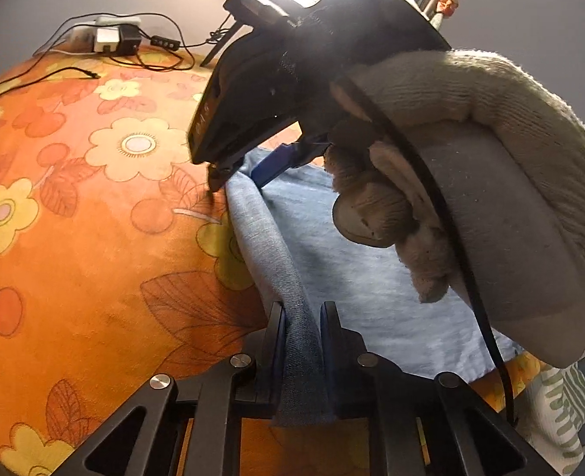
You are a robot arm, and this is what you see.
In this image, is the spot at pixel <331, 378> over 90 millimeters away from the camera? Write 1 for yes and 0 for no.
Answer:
0
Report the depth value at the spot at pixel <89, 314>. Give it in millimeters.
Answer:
108 millimeters
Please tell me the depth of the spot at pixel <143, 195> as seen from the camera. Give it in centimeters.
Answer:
17.3 centimeters
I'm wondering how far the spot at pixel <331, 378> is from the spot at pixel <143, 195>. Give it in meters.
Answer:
0.175 meters
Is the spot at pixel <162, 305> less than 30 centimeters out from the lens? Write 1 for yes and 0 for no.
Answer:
1
